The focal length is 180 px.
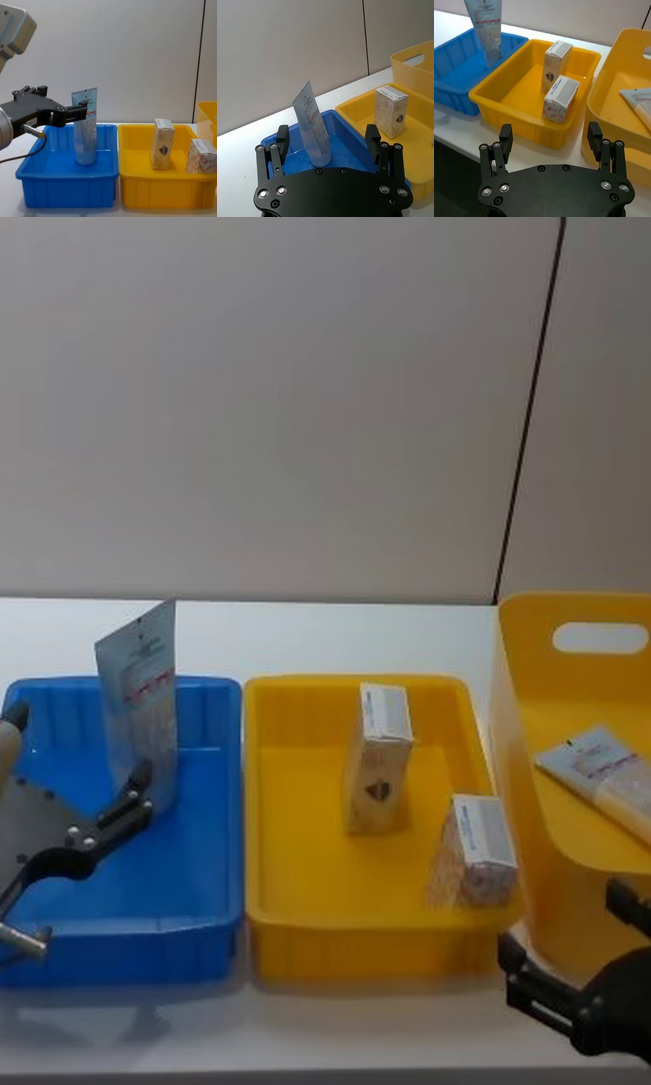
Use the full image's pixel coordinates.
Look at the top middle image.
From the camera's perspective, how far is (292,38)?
1.515 feet

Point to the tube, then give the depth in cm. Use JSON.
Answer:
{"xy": [313, 128], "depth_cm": 27.1}

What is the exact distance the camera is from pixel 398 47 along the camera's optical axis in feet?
2.139

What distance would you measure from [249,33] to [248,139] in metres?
0.261

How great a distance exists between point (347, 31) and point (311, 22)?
0.385 ft

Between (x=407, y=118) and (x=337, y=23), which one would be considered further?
(x=337, y=23)

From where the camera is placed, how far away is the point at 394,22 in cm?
58.9

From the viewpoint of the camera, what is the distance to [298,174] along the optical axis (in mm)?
118

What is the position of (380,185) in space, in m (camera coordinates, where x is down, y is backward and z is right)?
(0.048, -0.112, 0.034)

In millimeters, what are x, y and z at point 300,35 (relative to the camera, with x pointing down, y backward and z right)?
(-192, -468, -67)

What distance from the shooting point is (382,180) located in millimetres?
115

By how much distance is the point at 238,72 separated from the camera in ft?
1.441

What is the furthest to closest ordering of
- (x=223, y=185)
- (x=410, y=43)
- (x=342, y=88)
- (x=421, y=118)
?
(x=410, y=43) > (x=342, y=88) > (x=421, y=118) > (x=223, y=185)

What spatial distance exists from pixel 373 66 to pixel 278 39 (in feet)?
1.152

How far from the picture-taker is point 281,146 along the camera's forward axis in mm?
156

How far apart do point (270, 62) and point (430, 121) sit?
410mm

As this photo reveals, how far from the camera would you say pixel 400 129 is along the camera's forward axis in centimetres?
38.5

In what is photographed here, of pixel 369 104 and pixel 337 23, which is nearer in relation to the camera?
pixel 369 104
